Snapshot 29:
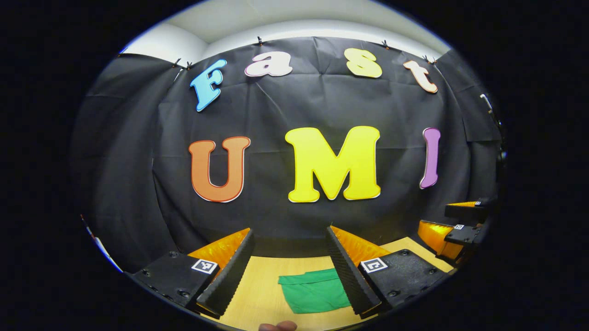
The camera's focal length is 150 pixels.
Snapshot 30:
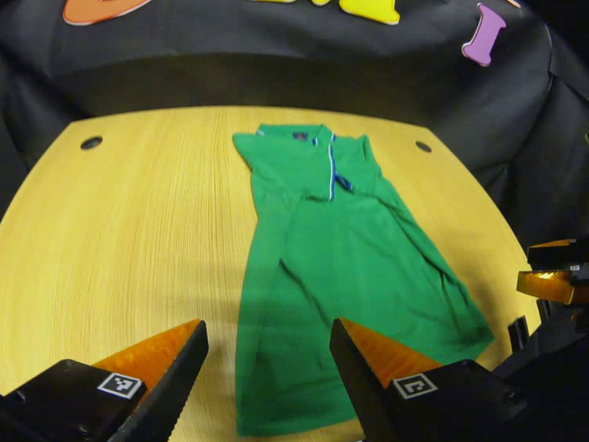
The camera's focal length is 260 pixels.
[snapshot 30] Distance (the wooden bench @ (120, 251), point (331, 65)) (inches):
22.9
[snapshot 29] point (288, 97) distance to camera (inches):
18.2
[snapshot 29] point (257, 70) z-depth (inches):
18.5
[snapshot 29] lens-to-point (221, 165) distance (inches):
19.5
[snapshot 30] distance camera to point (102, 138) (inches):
15.2
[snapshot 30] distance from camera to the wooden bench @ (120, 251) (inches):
9.7
